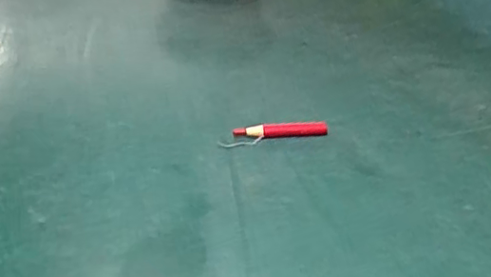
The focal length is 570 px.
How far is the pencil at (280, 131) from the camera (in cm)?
44.9
